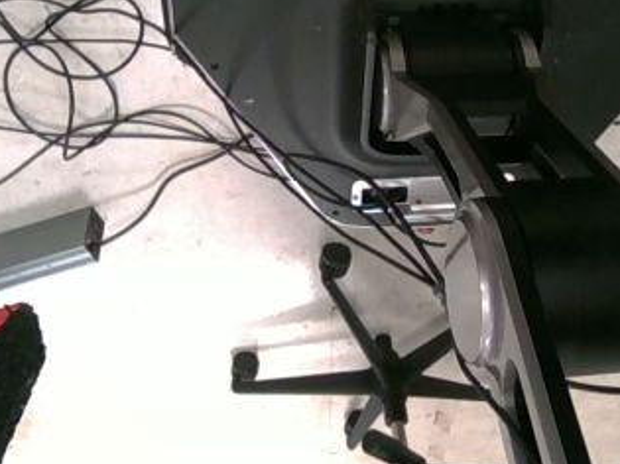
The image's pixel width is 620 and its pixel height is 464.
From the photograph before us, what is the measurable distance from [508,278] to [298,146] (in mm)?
505

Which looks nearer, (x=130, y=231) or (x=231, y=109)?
(x=231, y=109)

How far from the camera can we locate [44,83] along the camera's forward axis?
1.19 meters

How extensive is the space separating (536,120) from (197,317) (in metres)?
1.03

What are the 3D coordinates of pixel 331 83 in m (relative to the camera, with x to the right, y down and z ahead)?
(0.025, -0.171, 0.868)

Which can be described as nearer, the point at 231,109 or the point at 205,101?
the point at 231,109

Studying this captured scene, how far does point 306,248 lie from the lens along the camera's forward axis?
1497mm

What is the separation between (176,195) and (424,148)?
2.229 feet

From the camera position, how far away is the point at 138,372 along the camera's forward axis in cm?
171.9

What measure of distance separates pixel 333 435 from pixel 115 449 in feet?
1.75

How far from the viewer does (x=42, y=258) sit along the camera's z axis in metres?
1.35

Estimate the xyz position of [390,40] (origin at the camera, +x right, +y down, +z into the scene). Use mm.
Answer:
(88, -208, 814)

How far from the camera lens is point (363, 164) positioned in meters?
0.91

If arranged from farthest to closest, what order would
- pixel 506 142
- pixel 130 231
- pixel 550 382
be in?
pixel 130 231 > pixel 506 142 > pixel 550 382

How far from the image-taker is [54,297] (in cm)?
153.1

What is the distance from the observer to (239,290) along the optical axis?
5.113 feet

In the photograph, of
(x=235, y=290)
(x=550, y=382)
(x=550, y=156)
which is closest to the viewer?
(x=550, y=382)

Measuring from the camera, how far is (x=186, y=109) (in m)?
1.25

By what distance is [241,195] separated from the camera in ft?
4.55

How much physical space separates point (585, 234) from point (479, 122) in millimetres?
330

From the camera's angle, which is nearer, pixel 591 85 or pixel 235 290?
pixel 591 85

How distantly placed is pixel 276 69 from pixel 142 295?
2.664 ft

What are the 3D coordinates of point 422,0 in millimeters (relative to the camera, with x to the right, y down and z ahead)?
(123, -254, 817)
